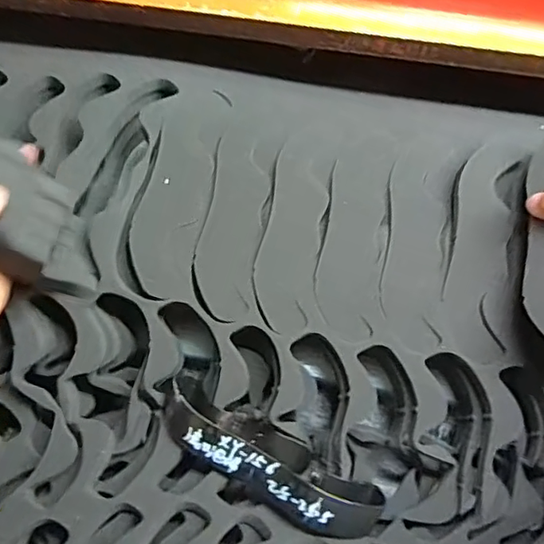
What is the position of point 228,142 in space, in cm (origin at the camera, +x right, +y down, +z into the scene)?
(-3.9, -11.2, 49.1)

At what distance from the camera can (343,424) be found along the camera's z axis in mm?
426

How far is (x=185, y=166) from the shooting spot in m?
0.473

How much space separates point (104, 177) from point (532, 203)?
1.205ft

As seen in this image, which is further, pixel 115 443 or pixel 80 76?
pixel 80 76

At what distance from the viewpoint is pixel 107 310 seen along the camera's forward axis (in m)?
0.451

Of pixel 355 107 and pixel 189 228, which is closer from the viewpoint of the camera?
pixel 189 228

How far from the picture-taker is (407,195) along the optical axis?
0.486 m

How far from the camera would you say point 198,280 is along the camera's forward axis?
0.450 meters

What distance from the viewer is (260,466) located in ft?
1.341

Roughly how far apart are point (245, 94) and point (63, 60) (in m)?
0.177

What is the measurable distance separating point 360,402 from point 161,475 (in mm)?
172

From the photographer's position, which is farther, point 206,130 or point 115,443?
point 206,130

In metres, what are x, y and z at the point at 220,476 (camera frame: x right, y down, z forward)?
(-0.041, 0.165, 0.426)

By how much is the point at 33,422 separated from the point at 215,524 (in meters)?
0.182

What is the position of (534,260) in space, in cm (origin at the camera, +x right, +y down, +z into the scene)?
(19.9, -0.7, 41.8)

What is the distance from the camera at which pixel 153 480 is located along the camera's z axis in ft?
1.390

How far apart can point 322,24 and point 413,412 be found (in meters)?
0.323

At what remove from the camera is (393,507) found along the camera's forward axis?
430 mm

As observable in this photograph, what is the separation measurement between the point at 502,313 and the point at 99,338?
13.16 inches

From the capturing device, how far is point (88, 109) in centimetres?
50.0
